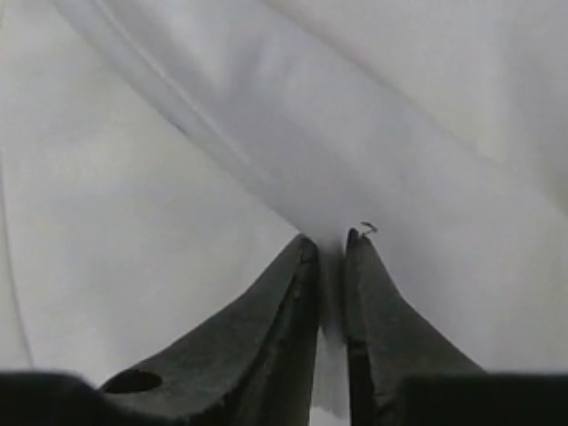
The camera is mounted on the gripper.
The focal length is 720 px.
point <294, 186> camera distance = 17.6 cm
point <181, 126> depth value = 17.4 cm
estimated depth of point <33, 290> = 18.0 cm
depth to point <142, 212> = 17.6 cm
